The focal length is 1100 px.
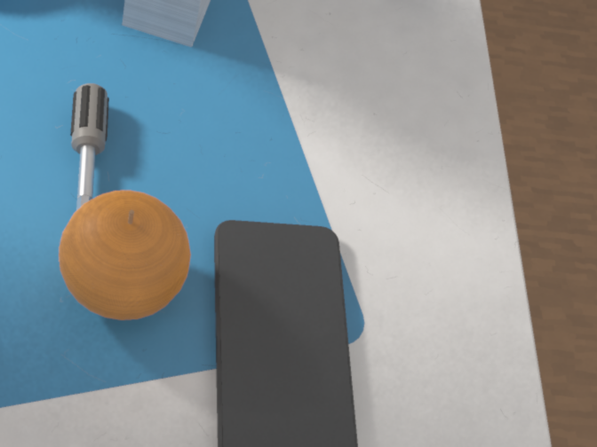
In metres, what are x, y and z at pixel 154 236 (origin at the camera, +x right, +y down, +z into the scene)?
(-0.077, 0.007, 0.584)

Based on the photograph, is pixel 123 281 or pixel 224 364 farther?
pixel 224 364

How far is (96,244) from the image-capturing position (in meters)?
0.577

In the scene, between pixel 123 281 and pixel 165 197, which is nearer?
pixel 123 281

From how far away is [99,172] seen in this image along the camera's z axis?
678 mm

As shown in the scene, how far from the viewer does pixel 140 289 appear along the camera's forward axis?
582 mm

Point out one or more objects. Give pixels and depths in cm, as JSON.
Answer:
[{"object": "screwdriver", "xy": [89, 134], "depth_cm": 66.6}]

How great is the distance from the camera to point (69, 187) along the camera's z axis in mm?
668

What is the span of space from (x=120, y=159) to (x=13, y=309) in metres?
0.125

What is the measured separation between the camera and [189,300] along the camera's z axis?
642 mm

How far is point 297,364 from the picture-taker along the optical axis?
62.5 cm

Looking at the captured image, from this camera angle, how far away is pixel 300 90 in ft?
2.466

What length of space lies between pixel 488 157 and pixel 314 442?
25.6cm

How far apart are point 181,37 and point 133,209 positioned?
0.198 metres

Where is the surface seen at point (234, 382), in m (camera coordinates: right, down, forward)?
(-0.036, 0.089, 0.610)

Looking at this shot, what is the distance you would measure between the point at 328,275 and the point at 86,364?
15.5 cm

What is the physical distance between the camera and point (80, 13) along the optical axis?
2.451ft

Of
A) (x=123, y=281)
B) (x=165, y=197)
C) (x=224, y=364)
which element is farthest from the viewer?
(x=165, y=197)
